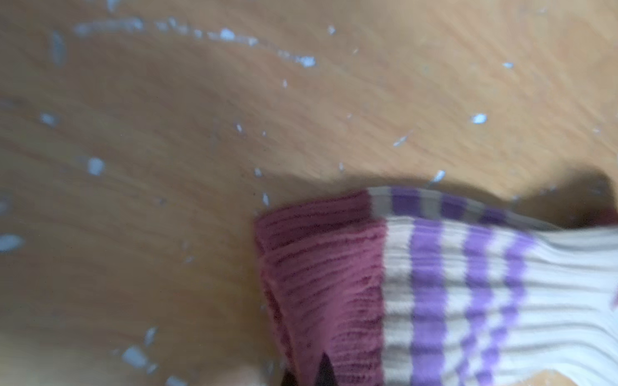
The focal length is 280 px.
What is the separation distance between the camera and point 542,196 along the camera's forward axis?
0.138 m

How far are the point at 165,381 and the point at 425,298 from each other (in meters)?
0.098

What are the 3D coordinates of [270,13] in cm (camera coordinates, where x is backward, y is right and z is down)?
(-9.0, -1.2, -5.3)

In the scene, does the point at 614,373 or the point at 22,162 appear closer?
the point at 22,162

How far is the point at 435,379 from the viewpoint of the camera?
11.1 cm

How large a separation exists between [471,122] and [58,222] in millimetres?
149

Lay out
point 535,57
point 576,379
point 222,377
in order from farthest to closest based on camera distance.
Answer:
point 576,379
point 535,57
point 222,377

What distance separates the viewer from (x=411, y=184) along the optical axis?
113 millimetres

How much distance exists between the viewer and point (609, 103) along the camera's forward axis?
148 mm

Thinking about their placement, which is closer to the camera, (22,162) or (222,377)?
(22,162)

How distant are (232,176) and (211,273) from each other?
31mm

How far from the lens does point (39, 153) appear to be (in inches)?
2.90

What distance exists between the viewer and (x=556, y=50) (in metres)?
0.132

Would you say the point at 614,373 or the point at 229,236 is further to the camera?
the point at 614,373

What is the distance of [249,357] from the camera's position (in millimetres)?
99

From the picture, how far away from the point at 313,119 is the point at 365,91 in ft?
0.072

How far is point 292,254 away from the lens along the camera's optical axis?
94mm

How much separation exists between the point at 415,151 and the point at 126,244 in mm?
106

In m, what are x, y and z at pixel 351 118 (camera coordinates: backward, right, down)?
(-0.103, 0.015, -0.025)

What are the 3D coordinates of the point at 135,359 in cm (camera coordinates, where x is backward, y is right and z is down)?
(-8.6, -5.6, 5.0)

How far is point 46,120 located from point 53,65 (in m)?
0.014

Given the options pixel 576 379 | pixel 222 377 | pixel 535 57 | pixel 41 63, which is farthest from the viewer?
pixel 576 379

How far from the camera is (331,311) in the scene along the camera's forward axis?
0.097 metres
